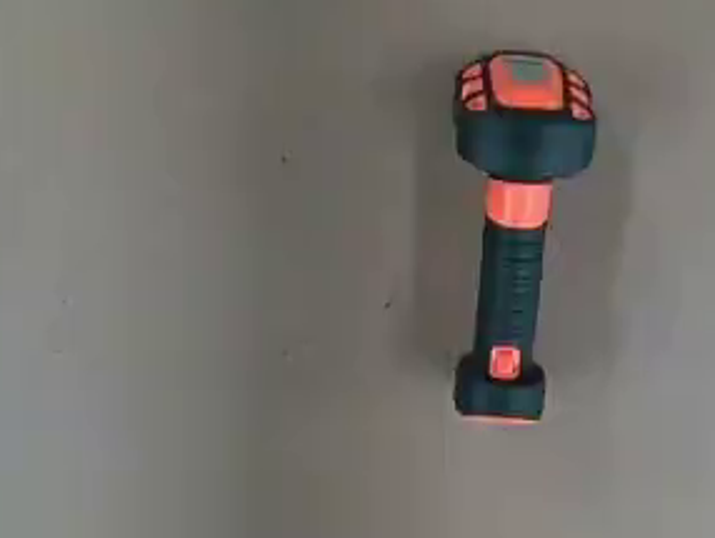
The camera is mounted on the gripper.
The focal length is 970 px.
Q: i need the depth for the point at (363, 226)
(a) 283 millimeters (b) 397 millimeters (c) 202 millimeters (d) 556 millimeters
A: (d) 556 millimeters
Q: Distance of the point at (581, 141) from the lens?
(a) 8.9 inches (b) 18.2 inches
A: (b) 18.2 inches
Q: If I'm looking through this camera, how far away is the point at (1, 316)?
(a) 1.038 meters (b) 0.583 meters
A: (b) 0.583 meters
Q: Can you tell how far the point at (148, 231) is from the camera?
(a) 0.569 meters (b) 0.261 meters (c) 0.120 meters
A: (a) 0.569 meters
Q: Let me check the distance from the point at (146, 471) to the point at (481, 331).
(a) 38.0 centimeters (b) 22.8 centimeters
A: (b) 22.8 centimeters
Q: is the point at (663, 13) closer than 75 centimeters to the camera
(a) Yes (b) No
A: (a) Yes
